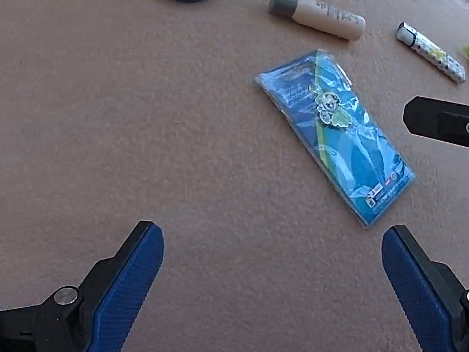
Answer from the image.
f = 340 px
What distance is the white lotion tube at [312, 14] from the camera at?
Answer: 22.9 cm.
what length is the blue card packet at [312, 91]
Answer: 10.8 cm.
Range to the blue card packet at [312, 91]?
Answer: 20.8 cm.
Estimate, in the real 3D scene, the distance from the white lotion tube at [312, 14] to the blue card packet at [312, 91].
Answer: 6.2 cm.
